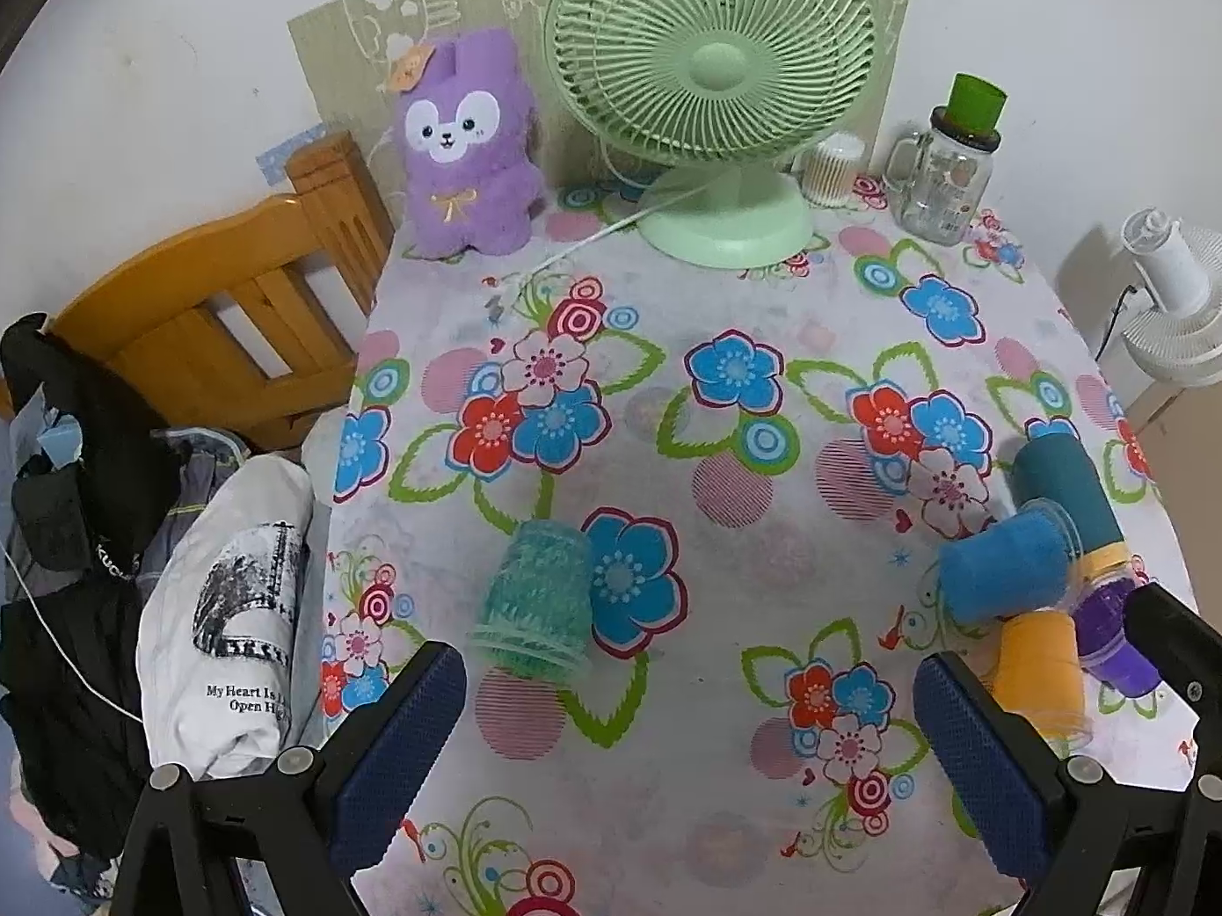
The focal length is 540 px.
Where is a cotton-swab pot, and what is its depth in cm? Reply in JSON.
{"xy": [825, 168], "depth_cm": 46.5}
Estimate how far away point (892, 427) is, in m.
0.39
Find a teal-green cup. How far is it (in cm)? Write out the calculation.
Location: (533, 597)
Edges: (490, 583), (592, 617)
Span in pixels = √((592 - 490)² + (617 - 583)²) = 108 px
Actual span ≈ 5.8 cm
Depth = focal length × actual span / span in pixels = 540 × 5.8 / 108 = 29.0 cm
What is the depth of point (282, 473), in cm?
52.5
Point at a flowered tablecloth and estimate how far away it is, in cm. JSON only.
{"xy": [733, 424], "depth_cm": 38.2}
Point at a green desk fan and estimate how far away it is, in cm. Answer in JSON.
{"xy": [712, 98], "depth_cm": 27.0}
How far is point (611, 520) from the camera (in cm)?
35.2
